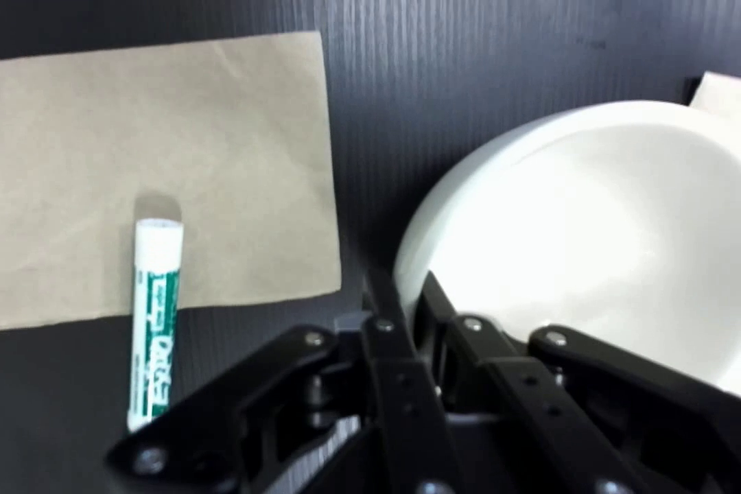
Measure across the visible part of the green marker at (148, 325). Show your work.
Physical size ~ 1.7 cm
Opposite edges: (132, 324), (175, 327)
Size in pixels = sqrt((175 - 132)**2 + (327 - 324)**2) = 43 px
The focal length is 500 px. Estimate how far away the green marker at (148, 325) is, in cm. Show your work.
Depth = focal length * physical size / size in pixels = 500 * 1.7 / 43 = 19.8 cm
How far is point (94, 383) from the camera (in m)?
0.227
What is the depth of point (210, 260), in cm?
21.5
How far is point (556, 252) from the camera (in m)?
0.186
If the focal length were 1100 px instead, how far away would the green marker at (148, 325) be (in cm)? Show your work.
Depth = focal length * physical size / size in pixels = 1100 * 1.7 / 43 = 43.5 cm
